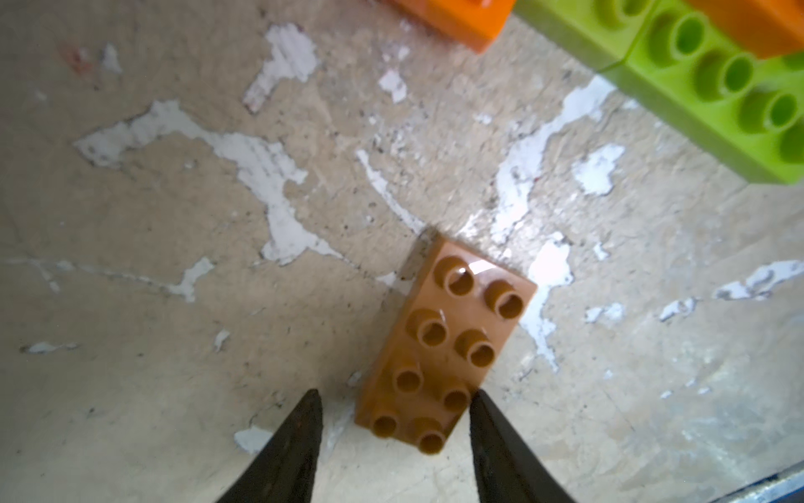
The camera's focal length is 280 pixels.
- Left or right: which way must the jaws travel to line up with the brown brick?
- Right.
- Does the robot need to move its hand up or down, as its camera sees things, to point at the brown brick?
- Up.
